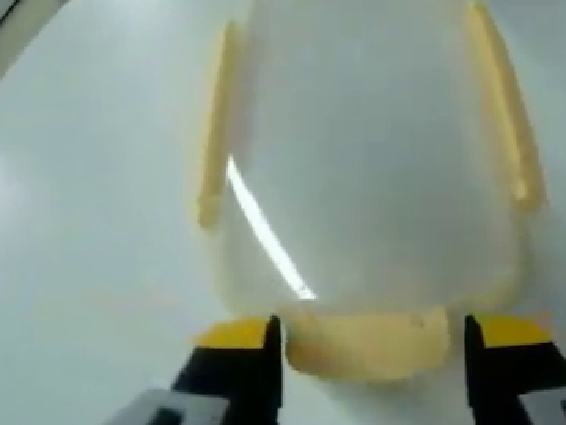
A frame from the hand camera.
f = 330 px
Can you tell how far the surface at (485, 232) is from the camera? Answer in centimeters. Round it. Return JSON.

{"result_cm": 13}

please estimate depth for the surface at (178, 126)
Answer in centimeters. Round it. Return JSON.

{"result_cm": 19}

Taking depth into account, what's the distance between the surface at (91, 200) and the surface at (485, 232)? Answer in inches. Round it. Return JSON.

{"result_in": 9}

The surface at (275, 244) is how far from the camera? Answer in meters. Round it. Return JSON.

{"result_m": 0.15}

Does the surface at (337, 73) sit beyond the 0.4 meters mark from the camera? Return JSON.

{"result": false}

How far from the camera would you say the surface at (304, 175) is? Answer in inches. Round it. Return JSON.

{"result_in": 6}

